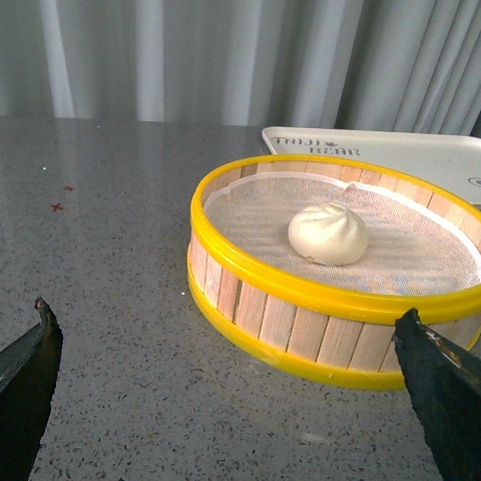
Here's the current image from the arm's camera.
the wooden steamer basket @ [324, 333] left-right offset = right by 0.065 m
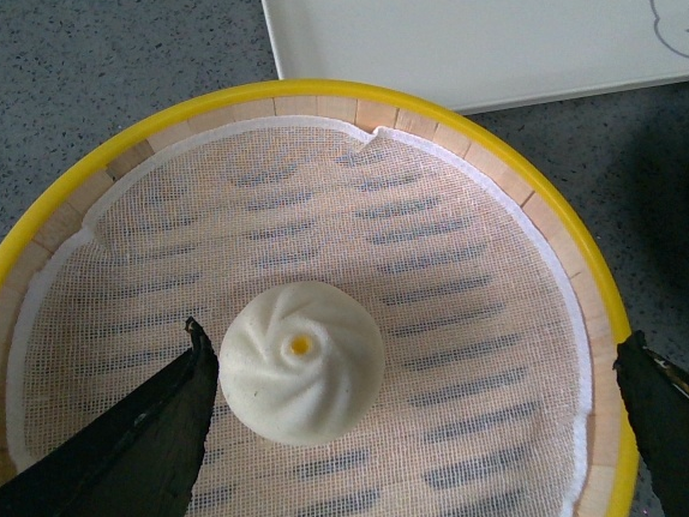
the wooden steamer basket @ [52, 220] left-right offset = left by 0.119 m
